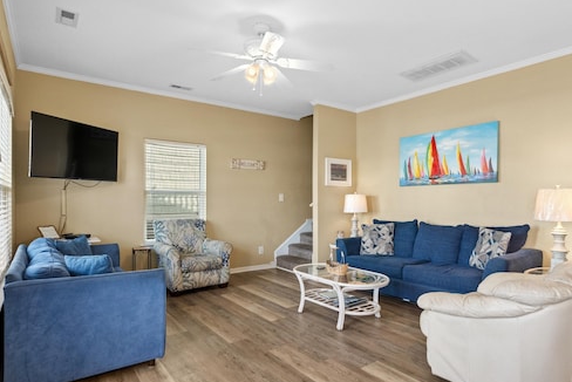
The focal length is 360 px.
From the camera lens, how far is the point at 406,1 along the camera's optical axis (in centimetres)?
270

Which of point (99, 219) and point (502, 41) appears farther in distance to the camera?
point (99, 219)

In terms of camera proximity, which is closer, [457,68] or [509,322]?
[509,322]

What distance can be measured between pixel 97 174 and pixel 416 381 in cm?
400

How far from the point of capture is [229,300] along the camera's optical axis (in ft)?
13.9

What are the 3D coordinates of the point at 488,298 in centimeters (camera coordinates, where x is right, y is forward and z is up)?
(111, 184, -59)

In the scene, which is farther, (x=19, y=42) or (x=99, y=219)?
(x=99, y=219)

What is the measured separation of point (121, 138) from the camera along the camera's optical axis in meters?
4.93

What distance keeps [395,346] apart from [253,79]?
8.57 ft

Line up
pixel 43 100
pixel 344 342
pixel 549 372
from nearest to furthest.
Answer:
pixel 549 372
pixel 344 342
pixel 43 100

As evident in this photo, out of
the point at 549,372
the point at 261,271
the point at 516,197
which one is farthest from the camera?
the point at 261,271

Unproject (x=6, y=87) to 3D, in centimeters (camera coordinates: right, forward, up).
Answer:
(-237, 331, 88)

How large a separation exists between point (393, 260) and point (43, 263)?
3288 millimetres

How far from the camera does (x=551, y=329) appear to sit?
164 cm

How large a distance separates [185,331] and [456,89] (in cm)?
413

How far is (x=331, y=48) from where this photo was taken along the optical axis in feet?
11.7

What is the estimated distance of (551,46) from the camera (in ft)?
10.8

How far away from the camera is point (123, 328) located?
247 centimetres

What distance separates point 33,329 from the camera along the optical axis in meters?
2.20

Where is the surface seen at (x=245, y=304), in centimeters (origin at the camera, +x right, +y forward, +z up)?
(-44, 405, -128)

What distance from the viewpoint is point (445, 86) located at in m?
4.48

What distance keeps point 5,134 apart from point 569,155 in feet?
17.6

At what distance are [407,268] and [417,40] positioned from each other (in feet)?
7.68
